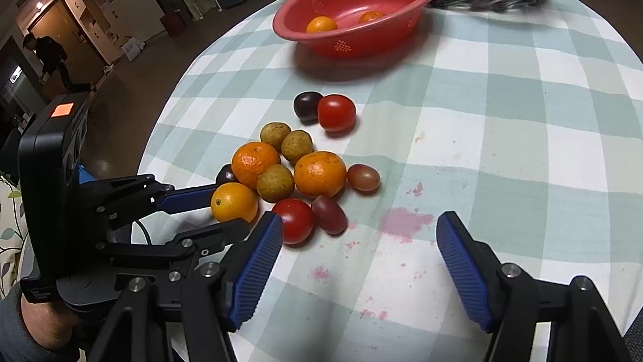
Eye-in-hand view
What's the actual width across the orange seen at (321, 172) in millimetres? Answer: 36 mm
